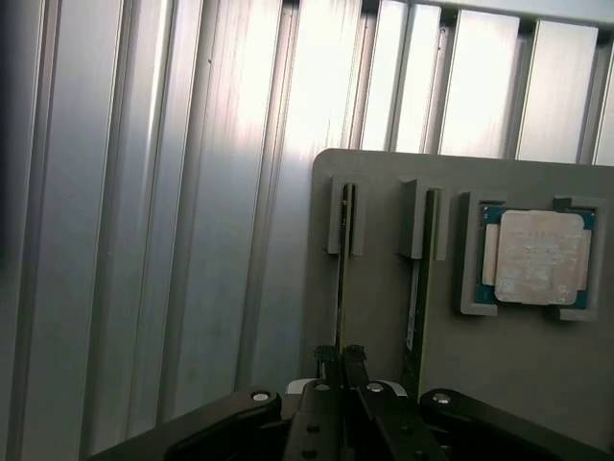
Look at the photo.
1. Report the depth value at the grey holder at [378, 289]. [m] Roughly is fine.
0.19 meters
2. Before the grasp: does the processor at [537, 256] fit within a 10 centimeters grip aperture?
yep
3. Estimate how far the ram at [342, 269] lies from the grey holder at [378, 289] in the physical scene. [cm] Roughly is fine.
3 centimeters
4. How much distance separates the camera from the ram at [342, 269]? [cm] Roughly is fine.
17 centimeters
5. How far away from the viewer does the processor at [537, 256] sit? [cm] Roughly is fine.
17 centimeters
